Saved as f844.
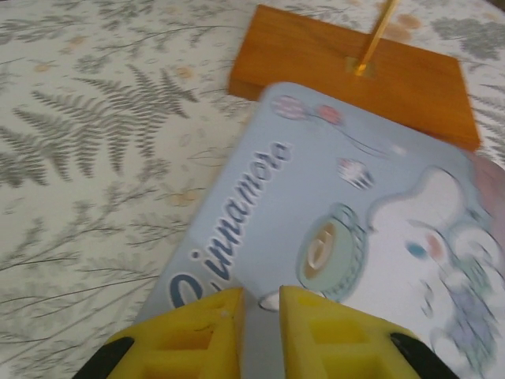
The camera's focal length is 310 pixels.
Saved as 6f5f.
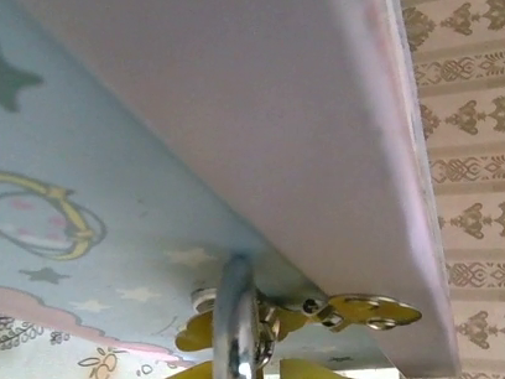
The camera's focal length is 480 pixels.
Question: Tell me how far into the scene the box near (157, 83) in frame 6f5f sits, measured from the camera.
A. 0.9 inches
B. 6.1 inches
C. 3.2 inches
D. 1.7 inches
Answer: D

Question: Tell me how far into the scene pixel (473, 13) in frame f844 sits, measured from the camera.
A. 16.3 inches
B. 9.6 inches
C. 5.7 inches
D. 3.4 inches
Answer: A

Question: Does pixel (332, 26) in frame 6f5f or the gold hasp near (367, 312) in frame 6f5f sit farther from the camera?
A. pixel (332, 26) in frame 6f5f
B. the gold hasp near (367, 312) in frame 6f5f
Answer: B

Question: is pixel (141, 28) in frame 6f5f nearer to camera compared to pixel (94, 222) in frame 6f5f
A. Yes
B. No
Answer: A

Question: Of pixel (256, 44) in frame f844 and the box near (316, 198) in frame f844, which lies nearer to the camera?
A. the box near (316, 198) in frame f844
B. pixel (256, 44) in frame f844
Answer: A

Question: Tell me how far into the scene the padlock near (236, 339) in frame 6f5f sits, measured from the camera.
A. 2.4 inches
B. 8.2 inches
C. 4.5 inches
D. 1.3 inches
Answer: A

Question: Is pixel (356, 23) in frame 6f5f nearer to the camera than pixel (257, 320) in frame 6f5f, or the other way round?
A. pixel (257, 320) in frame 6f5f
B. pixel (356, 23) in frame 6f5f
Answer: B

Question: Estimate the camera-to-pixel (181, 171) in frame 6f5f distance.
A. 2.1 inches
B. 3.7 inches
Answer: A

